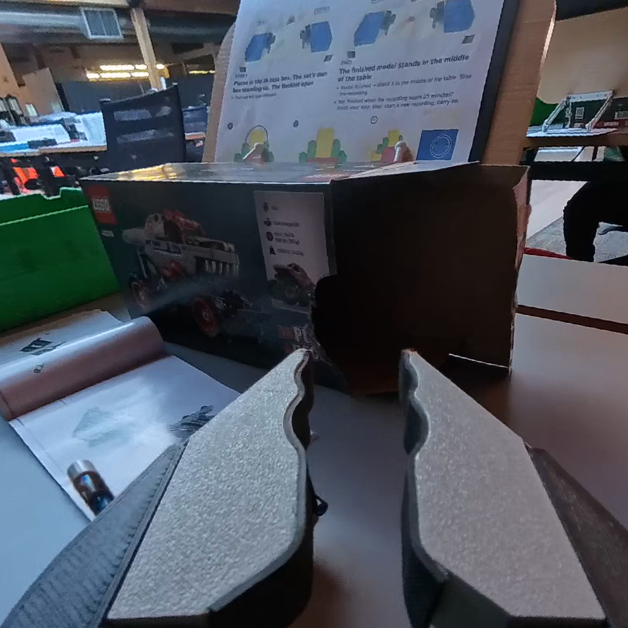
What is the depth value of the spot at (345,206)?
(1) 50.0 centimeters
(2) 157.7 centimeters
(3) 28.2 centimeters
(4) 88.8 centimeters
3
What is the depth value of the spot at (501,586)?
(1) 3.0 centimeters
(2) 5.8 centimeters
2
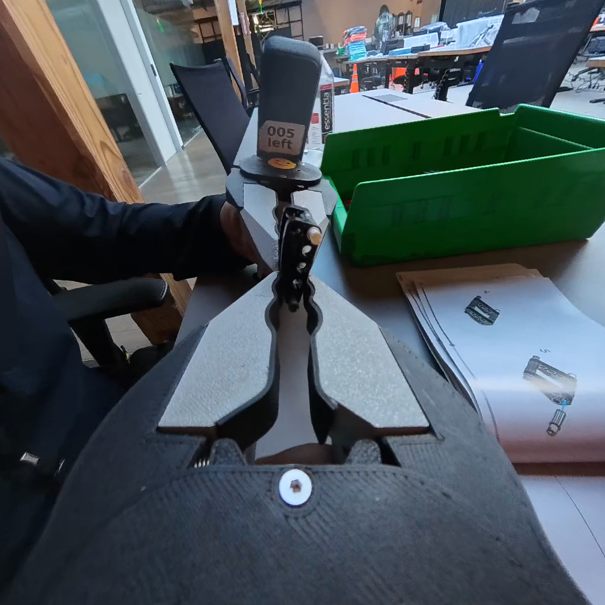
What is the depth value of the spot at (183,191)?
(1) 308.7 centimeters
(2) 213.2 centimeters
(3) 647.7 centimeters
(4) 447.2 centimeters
1
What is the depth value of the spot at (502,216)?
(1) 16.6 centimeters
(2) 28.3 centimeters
2
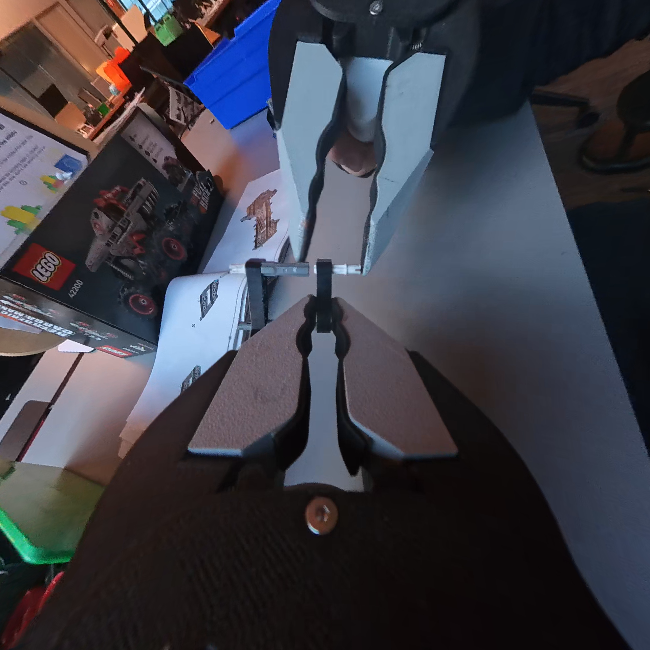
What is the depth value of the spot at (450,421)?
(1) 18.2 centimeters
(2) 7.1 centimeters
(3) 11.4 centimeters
2
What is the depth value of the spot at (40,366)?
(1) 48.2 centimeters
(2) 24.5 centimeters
1
